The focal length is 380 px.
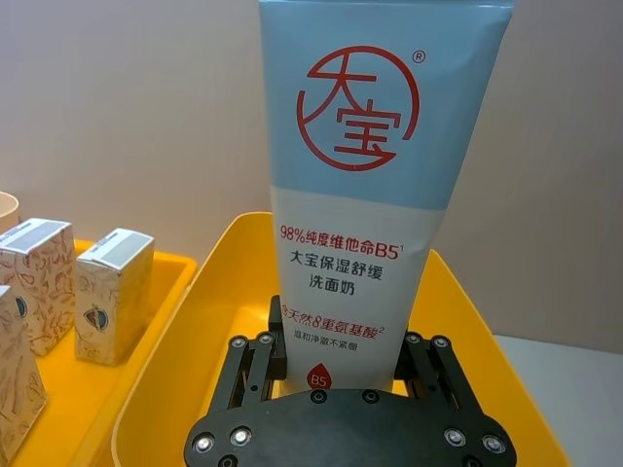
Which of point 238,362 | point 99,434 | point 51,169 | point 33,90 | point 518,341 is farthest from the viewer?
point 518,341

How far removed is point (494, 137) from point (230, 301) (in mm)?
311

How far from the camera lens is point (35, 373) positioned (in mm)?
261

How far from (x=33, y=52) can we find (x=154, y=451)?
0.387m

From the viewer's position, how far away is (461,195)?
0.407 m

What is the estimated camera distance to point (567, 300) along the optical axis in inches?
17.70

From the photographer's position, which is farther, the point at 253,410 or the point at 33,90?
the point at 33,90

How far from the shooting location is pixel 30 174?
0.417 meters

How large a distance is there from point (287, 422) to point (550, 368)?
437 mm

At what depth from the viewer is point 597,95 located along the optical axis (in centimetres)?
36.3

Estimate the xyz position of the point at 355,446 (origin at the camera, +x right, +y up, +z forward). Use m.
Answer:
(0.012, -0.059, 0.105)

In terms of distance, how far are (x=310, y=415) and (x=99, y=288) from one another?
0.239 meters

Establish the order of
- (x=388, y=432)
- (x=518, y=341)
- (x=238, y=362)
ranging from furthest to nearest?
1. (x=518, y=341)
2. (x=238, y=362)
3. (x=388, y=432)

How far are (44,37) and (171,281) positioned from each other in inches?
10.37

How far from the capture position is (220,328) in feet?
1.127

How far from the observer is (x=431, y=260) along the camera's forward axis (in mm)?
378

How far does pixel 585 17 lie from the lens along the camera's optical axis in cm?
33.9

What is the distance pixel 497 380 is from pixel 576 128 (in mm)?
280

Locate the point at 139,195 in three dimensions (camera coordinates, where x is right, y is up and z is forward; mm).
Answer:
(-192, 43, 421)

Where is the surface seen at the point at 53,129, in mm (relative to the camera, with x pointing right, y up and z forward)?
(-272, 109, 397)

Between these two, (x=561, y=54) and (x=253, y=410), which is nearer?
(x=253, y=410)

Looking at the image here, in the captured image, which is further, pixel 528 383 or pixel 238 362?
pixel 528 383

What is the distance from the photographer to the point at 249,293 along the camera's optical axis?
424mm
